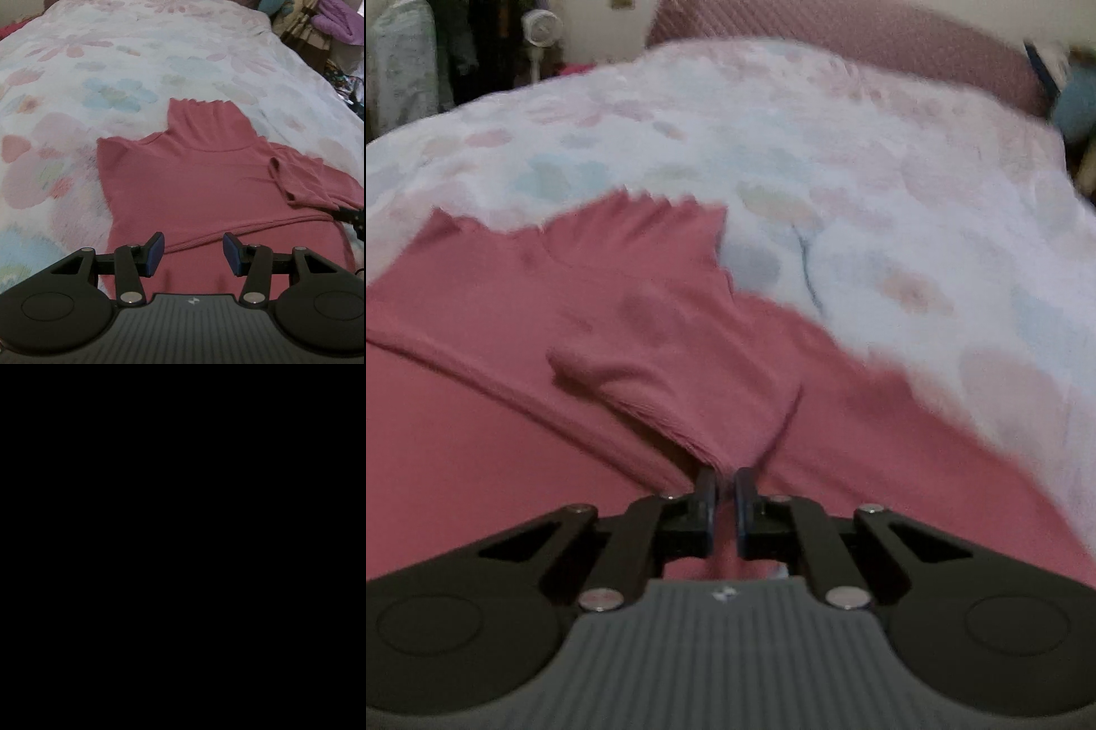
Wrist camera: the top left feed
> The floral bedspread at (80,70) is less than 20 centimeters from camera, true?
No
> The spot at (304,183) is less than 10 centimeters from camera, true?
No
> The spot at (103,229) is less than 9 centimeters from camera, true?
No
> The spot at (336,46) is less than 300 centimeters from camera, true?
Yes
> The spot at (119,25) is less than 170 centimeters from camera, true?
Yes
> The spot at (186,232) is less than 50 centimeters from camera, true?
Yes
